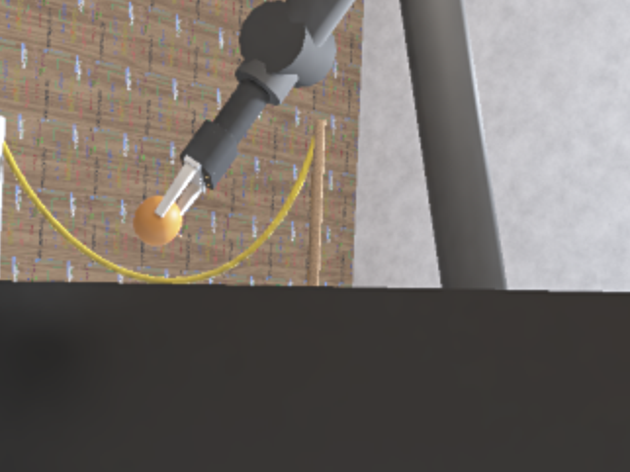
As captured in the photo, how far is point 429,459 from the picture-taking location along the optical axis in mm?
650

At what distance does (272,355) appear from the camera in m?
0.706

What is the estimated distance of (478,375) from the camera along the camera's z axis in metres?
0.640

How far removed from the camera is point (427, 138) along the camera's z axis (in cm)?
142.5
